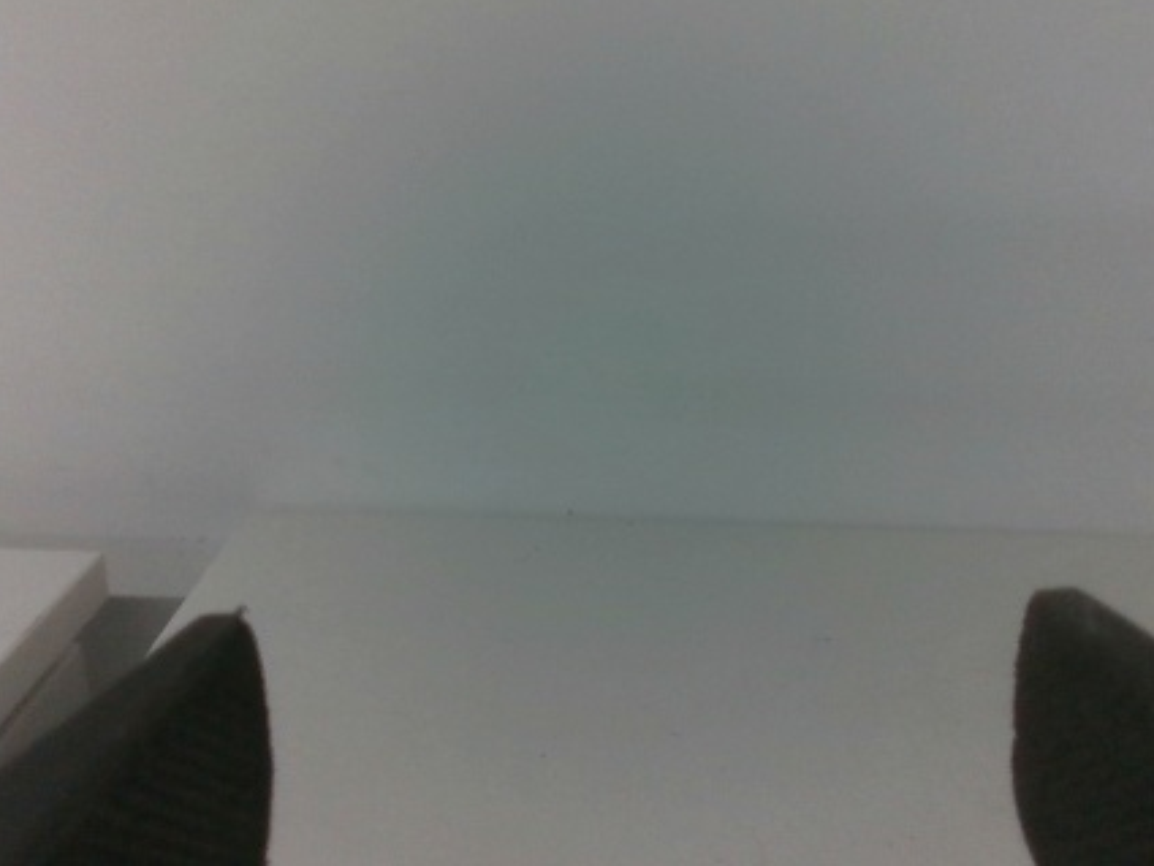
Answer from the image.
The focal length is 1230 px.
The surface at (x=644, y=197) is 6.9 inches above the work surface.
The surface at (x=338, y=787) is 0.0 inches above the work surface.
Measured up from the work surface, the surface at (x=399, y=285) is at 5.0 inches.
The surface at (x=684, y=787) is 0.0 inches above the work surface.
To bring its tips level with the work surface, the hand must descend 8.5 inches.
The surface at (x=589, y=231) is 6.2 inches above the work surface.
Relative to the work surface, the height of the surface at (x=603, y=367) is 3.4 inches.
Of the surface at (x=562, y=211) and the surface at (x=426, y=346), the surface at (x=426, y=346) is lower.
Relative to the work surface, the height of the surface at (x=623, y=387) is 3.0 inches.
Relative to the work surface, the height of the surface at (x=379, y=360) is 3.4 inches.
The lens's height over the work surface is 11.1 inches.
